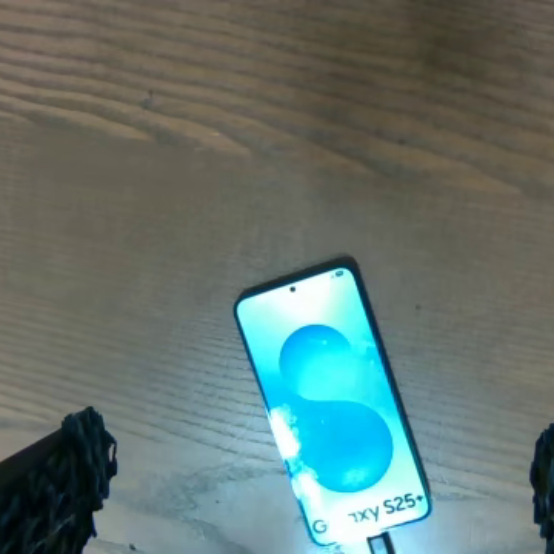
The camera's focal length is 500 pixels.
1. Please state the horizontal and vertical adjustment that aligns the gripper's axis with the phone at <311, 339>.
Left: 1 centimetre and down: 9 centimetres.
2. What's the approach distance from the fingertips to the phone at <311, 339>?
About 17 centimetres.
